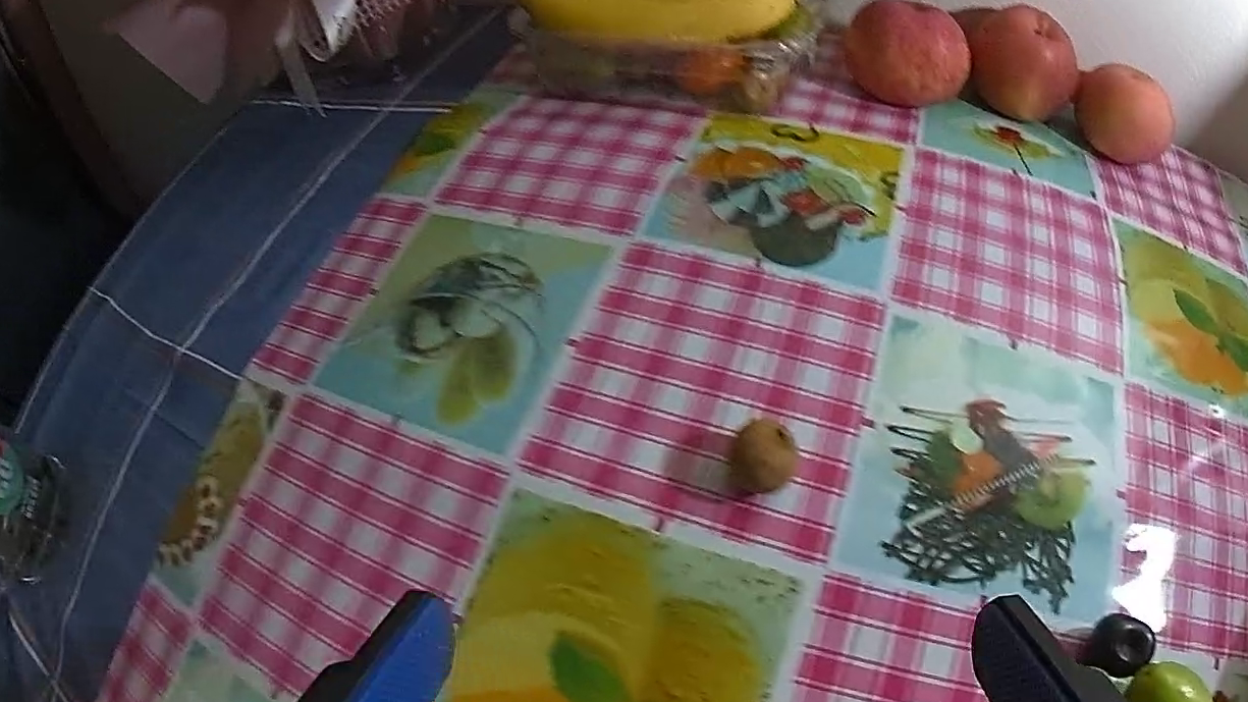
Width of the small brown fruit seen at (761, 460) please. 0.025 m
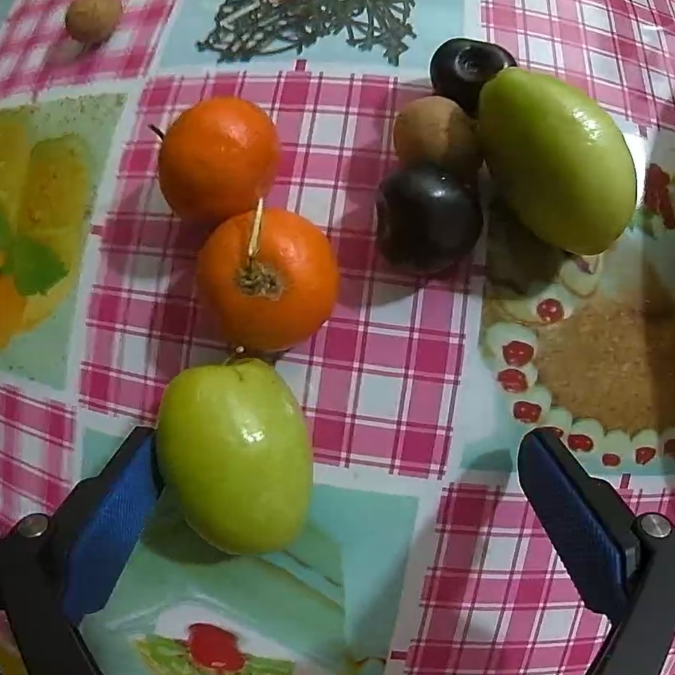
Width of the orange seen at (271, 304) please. 0.032 m
